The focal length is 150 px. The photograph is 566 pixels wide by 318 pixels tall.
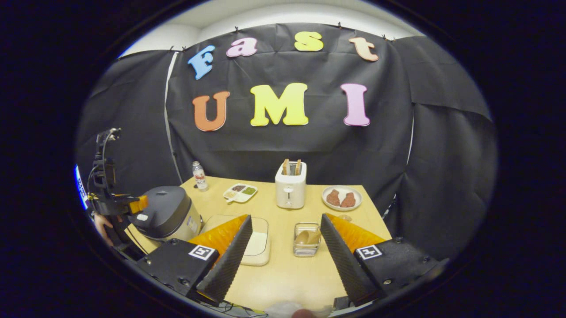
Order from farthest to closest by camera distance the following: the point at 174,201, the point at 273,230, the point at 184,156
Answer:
1. the point at 184,156
2. the point at 273,230
3. the point at 174,201

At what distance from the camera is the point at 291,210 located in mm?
599

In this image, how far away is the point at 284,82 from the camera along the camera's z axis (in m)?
0.772

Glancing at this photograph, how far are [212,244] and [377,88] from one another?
1.061 meters

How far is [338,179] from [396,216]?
0.610m

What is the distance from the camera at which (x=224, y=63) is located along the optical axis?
2.437 feet

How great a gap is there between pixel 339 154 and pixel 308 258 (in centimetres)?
68.3

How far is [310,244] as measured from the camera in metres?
0.336

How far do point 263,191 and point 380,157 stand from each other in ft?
2.542

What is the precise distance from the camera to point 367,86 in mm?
675

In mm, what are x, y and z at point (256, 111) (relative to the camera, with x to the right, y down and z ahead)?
(-186, -369, 846)

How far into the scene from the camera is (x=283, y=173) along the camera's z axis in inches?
25.38

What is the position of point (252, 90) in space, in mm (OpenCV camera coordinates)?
(-213, -531, 807)

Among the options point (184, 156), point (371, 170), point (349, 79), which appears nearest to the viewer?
point (349, 79)

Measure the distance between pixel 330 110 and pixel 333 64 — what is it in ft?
1.265

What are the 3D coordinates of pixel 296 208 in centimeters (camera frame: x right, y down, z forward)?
(5.1, 23.6, 60.8)

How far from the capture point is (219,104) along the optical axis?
2.775 ft

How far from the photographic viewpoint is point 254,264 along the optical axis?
31.5cm

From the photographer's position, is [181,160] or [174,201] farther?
[181,160]

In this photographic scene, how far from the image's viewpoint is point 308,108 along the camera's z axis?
2.617 ft

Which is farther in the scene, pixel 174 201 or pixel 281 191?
pixel 281 191

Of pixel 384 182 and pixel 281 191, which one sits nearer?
pixel 281 191

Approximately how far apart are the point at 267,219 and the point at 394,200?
967mm
